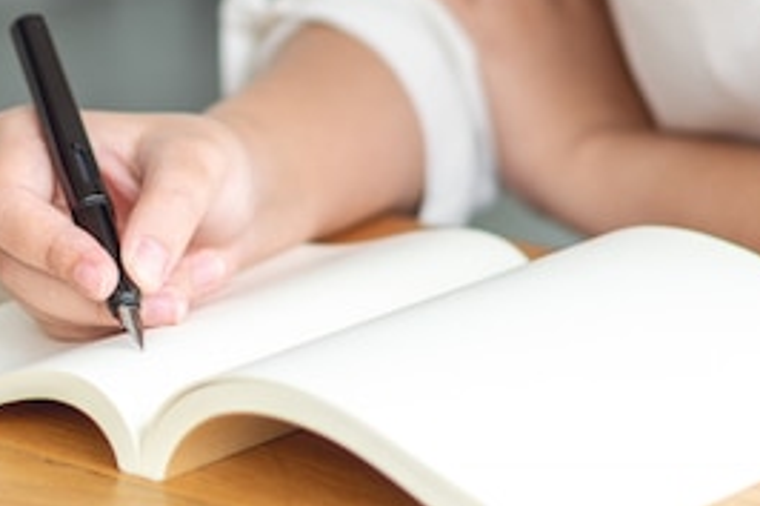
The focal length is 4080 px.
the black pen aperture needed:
1.2 centimeters
